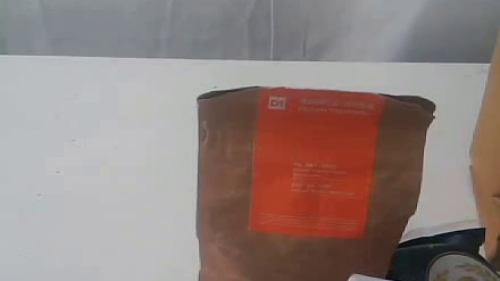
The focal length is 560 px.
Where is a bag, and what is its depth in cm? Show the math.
Location: (310, 172)
Edge pixels: (197, 213), (409, 216)
Size in the image = √((409 − 197)² + (216 − 213)²) = 212 px
True size ≈ 11.9 cm
Depth = focal length × true size ÷ size in the image = 560 × 11.9 ÷ 212 = 31.4 cm
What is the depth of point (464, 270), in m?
0.387
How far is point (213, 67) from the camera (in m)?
0.712
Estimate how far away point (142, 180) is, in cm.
50.8
